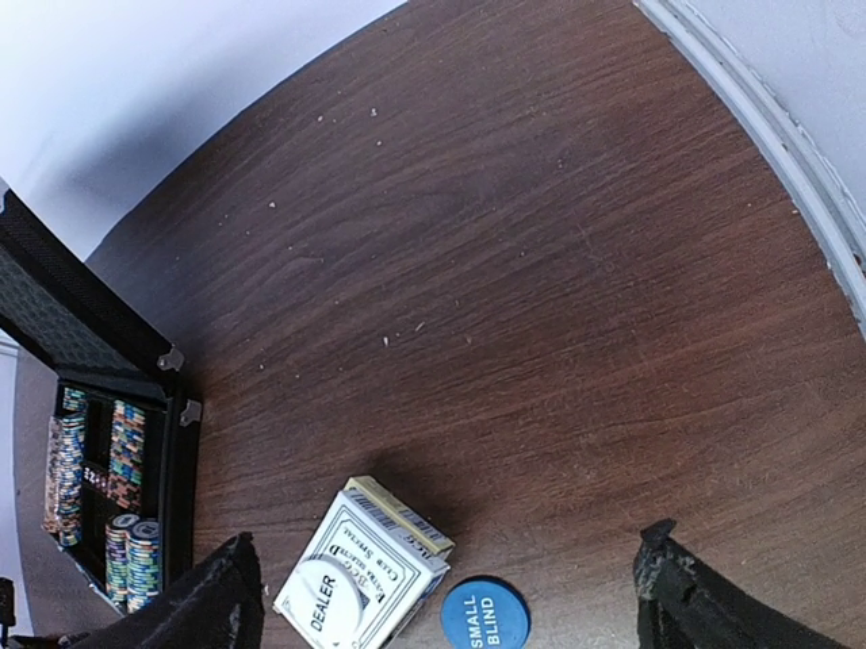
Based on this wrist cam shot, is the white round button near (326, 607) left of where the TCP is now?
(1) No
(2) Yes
2

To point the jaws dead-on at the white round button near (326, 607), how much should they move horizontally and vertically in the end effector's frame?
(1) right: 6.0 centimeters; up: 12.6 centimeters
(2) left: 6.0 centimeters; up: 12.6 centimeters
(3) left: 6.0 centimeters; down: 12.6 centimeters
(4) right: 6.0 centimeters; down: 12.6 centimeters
3

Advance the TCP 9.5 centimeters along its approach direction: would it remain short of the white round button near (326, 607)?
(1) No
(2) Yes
1

